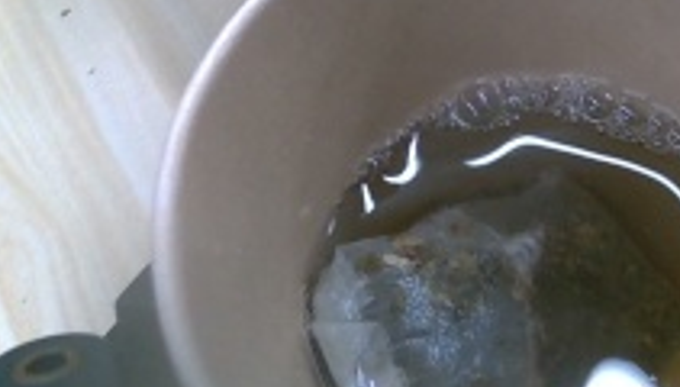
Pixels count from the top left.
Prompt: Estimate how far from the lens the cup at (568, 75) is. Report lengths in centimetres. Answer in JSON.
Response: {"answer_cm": 11.7}

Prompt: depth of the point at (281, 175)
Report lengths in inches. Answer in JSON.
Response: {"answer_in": 3.8}

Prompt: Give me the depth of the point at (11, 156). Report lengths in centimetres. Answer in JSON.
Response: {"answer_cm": 21.8}

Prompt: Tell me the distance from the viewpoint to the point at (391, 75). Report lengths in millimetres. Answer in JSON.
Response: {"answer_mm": 112}

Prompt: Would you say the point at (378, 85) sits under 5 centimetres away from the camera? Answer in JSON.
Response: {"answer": false}

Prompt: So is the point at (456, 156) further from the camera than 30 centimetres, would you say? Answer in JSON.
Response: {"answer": false}

